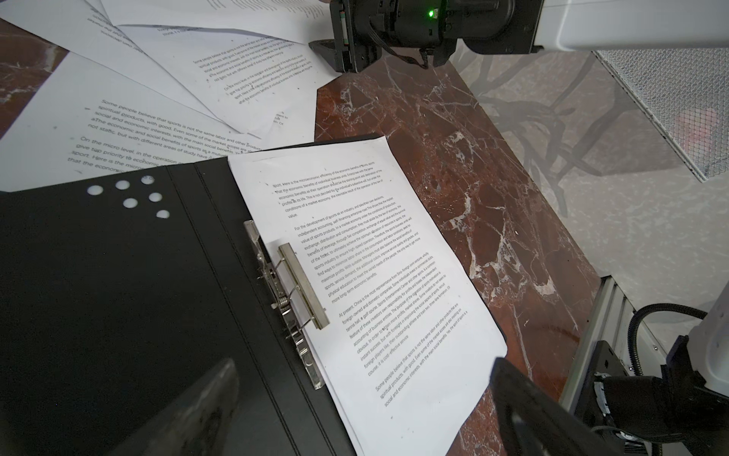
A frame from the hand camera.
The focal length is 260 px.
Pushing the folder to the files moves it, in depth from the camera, farther
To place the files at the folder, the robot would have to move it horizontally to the left in the image.
